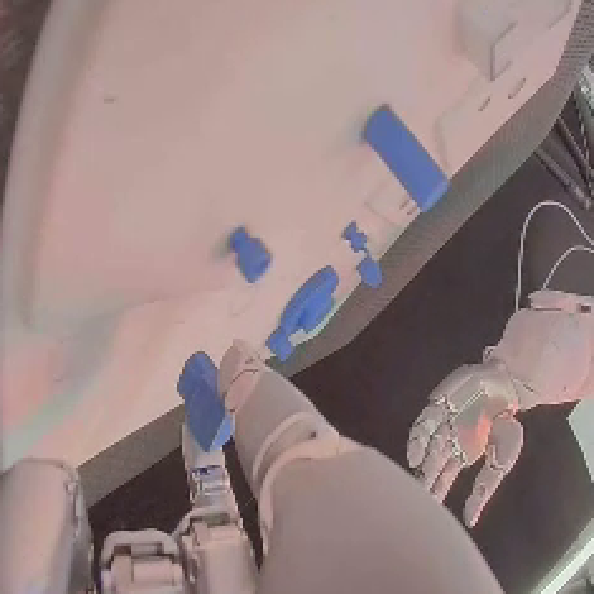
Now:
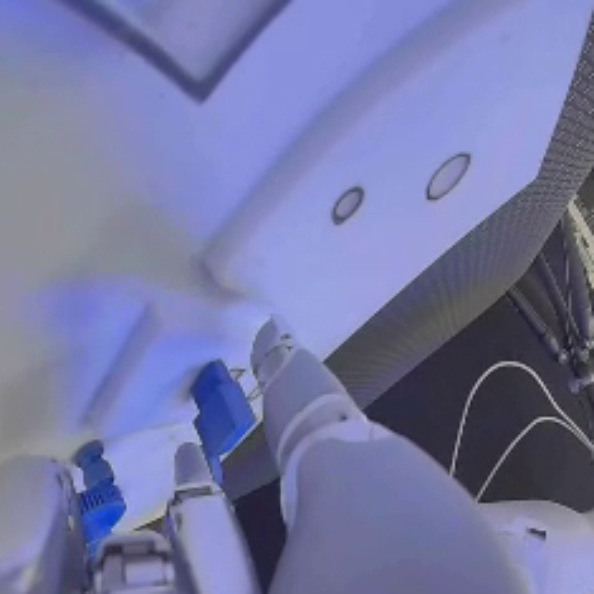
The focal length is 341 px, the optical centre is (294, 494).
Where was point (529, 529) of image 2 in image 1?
[579, 305]
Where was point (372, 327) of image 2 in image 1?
[459, 175]
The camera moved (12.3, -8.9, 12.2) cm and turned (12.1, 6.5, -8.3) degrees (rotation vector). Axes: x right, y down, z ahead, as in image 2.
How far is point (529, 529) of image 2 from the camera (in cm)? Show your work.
Match in image 1: (579, 305)
Lens distortion: too large to triangulate
Depth by eye ≈ 26.6 cm
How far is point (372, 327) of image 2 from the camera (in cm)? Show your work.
Match in image 1: (459, 175)
Lens distortion: too large to triangulate
Depth by eye ≈ 24.6 cm
